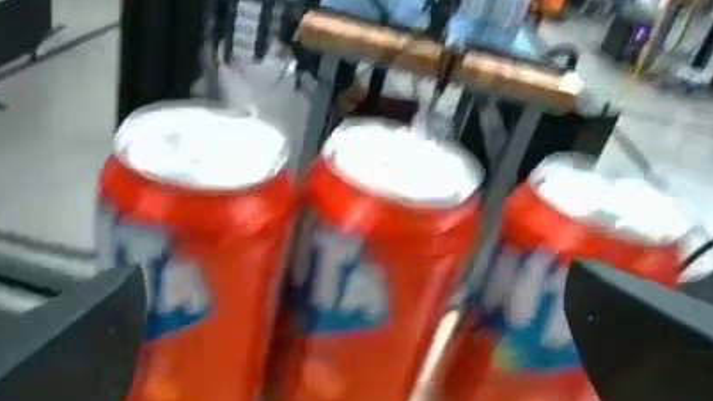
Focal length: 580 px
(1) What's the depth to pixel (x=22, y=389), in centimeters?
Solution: 6.2 cm
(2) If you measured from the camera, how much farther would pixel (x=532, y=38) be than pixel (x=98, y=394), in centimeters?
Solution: 166.6 cm
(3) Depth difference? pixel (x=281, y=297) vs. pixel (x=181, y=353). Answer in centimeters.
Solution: 2.7 cm
